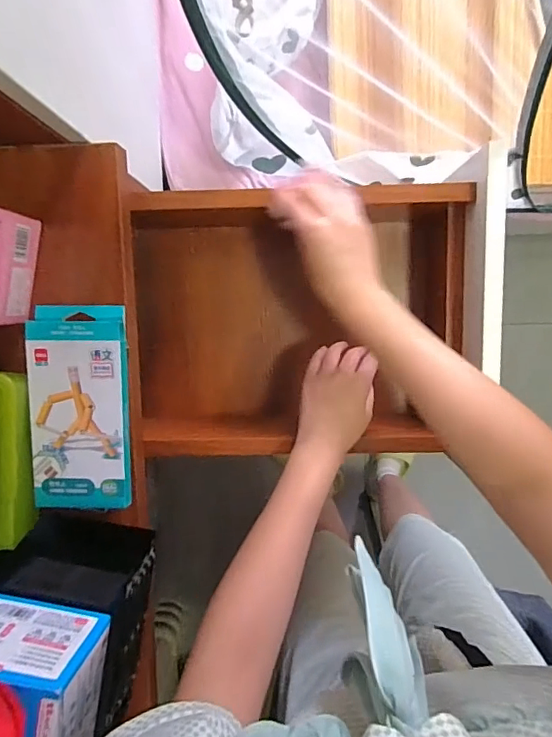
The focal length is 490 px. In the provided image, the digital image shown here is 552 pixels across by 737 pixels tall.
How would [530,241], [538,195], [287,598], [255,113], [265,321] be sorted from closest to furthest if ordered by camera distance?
[287,598] → [255,113] → [265,321] → [538,195] → [530,241]

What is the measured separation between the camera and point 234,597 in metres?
0.398

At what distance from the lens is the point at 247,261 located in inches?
24.12

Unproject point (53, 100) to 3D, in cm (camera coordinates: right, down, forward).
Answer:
(-23.0, -27.8, 50.4)

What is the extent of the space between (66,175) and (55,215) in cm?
3.7

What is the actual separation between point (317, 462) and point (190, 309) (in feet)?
0.917

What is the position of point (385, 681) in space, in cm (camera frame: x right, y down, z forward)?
(6.1, 17.5, 27.2)

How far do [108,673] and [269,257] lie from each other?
46.2 cm

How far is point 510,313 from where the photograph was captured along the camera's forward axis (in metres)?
1.593

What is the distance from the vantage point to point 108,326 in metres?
0.419

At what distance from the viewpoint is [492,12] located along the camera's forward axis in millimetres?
660

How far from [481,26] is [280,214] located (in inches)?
18.65

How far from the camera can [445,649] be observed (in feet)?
1.542

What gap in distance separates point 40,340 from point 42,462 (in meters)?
0.110

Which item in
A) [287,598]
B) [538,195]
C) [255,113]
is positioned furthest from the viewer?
[538,195]

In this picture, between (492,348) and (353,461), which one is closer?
(492,348)

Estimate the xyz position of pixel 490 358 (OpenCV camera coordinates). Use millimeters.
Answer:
(212, -10, 480)

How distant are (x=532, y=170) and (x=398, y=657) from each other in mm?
703

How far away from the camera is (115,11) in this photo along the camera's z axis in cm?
51.9

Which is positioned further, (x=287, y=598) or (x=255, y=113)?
(x=255, y=113)

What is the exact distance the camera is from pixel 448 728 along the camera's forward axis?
9.27 inches

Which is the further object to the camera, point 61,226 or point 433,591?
point 433,591

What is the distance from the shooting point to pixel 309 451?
47.3cm
